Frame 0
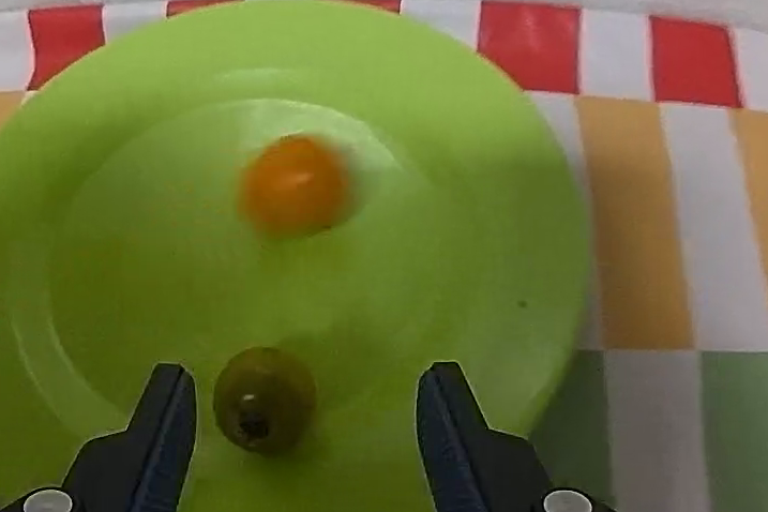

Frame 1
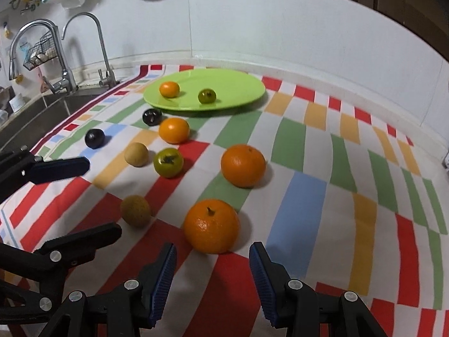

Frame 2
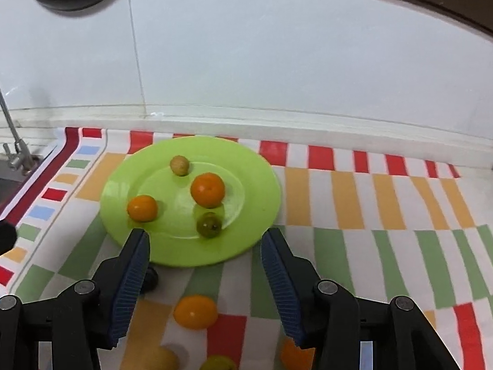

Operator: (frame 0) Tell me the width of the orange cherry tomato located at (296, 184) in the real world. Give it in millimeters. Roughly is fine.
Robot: 37
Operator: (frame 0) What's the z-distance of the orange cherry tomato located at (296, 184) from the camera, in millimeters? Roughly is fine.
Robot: 206
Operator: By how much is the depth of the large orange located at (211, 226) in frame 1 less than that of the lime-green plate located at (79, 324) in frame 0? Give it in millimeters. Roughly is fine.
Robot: 79
